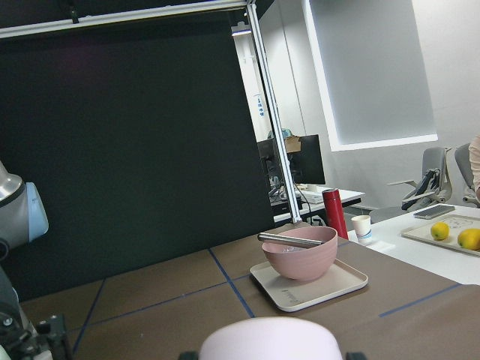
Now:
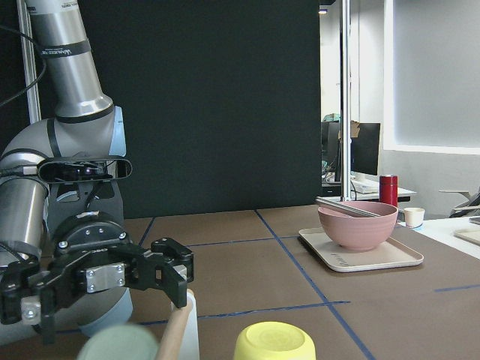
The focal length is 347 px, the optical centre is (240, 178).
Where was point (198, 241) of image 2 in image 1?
[149, 302]
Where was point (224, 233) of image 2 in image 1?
[177, 285]
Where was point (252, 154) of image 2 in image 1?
[196, 192]
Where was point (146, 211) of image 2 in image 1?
[95, 273]
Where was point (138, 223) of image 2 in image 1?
[85, 291]
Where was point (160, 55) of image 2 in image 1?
[82, 111]
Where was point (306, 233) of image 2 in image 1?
[257, 269]
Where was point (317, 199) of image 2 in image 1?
[260, 235]
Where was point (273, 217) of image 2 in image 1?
[226, 254]
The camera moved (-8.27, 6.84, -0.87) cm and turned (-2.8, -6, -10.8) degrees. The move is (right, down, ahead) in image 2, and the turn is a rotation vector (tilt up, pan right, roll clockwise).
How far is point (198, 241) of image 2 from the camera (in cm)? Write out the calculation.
Same point in image 1: (149, 302)
Lens distortion: small
Corrected for the turn = (149, 302) rotated by (2.8, 6, 10.8) degrees = (169, 265)
Parallax in x = 169 - 198 = -29 px
Pixels from centre = 169 - 240 = -71 px
Depth = (focal length * move right - pixels from centre * move ahead) / parallax = (347 * (-8.27) - (-71) * (-0.87)) / (-29) = (-2869.69 - 61.77) / (-29) = -2931.46 / (-29) = 101.1 cm
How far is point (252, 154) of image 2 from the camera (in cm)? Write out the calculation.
Same point in image 1: (196, 192)
Lens distortion: small
Corrected for the turn = (196, 192) rotated by (2.8, 6, 10.8) degrees = (232, 170)
Parallax in x = 232 - 252 = -20 px
Pixels from centre = 232 - 240 = -8 px
Depth = (focal length * move right - pixels from centre * move ahead) / parallax = (347 * (-8.27) - (-8) * (-0.87)) / (-20) = (-2869.69 - 6.96) / (-20) = -2876.65 / (-20) = 143.8 cm
